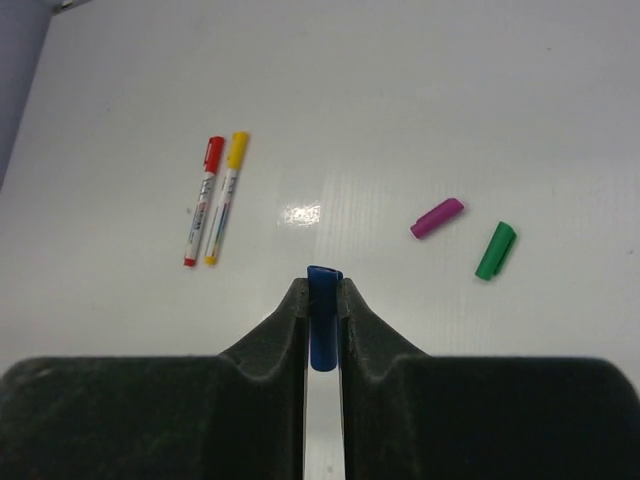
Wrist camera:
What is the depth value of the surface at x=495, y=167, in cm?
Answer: 29.3cm
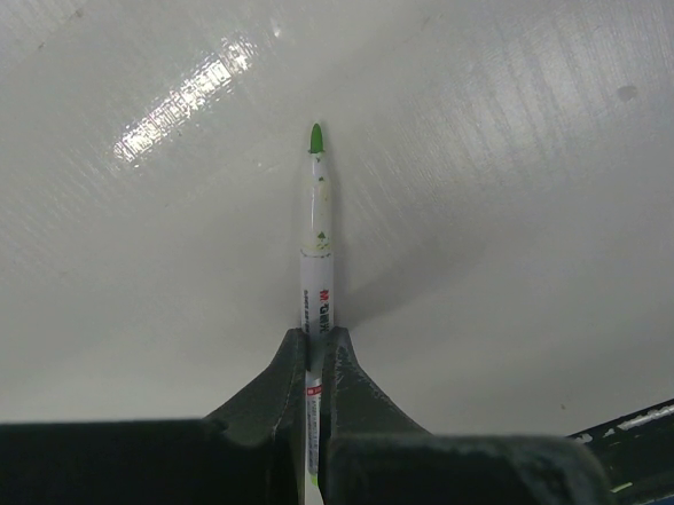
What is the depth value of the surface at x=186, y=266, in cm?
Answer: 14.1cm
